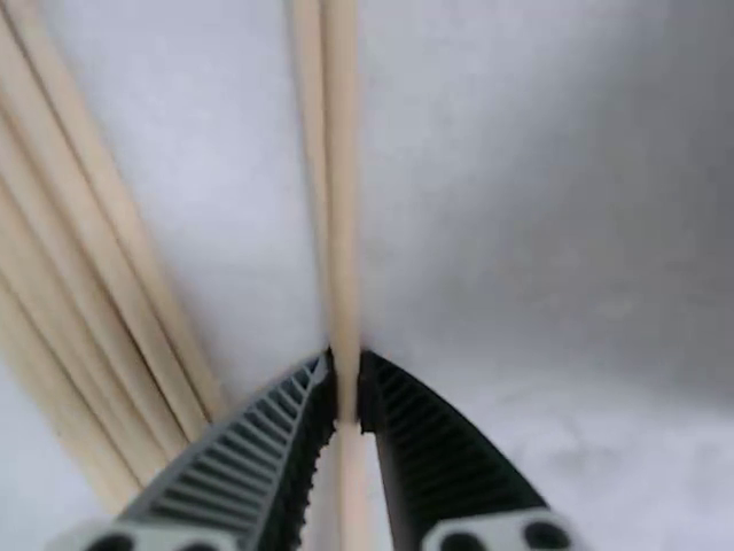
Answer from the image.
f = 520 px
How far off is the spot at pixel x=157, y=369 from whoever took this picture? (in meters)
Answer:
about 0.126 m
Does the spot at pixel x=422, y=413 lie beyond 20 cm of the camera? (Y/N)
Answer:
N
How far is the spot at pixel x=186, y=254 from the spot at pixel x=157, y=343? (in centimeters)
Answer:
about 2.3 cm
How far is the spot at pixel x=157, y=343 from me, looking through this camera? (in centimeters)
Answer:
about 12.3 cm
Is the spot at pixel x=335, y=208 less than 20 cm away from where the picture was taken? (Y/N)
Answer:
Y
